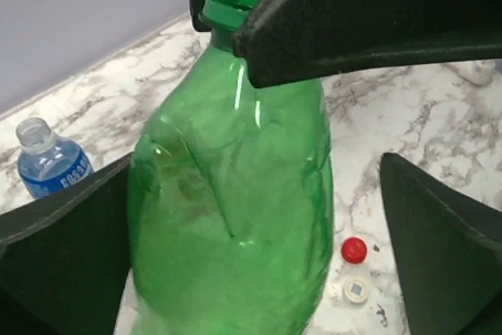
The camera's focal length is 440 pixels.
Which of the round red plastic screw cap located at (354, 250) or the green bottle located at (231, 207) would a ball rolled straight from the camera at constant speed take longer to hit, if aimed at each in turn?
the round red plastic screw cap
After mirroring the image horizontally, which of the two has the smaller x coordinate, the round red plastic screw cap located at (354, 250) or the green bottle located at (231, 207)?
the round red plastic screw cap
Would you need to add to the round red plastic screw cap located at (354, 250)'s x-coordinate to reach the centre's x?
no
